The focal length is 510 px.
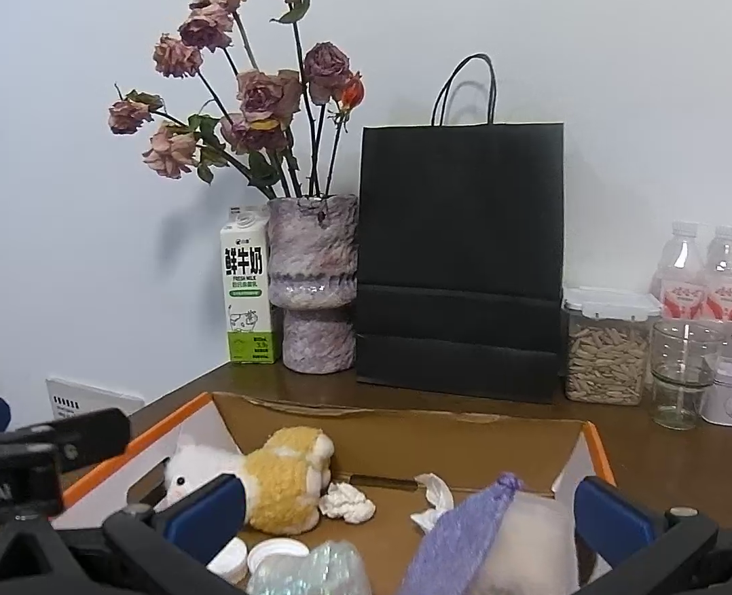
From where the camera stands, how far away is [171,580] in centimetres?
6.3

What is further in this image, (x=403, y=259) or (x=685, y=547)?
(x=403, y=259)

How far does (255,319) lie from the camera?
0.736 m

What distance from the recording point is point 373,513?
14.03 inches

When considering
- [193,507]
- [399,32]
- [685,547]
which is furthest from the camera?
[399,32]

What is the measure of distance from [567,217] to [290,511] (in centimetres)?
51.1

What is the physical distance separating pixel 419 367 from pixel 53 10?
1.278 m

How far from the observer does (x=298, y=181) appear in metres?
0.659

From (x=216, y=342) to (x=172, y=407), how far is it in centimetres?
31.9

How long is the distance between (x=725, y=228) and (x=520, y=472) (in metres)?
0.439

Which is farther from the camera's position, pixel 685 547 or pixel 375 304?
pixel 375 304

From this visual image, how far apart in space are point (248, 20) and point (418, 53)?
317mm

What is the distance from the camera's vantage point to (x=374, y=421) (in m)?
0.400

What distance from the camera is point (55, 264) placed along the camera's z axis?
3.526ft

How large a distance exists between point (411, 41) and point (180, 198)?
49.0 centimetres

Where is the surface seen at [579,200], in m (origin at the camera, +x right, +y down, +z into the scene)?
(0.278, -0.134, 0.620)

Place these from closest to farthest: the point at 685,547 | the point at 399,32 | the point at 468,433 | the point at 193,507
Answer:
1. the point at 685,547
2. the point at 193,507
3. the point at 468,433
4. the point at 399,32

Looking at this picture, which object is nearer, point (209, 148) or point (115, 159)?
point (209, 148)

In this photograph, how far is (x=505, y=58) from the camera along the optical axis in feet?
2.035

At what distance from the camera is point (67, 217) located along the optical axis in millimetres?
1027

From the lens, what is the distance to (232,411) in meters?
0.438

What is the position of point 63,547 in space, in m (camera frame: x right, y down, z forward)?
(-0.053, 0.040, 0.067)

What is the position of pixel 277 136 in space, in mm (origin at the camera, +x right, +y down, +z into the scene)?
(-106, -192, 573)
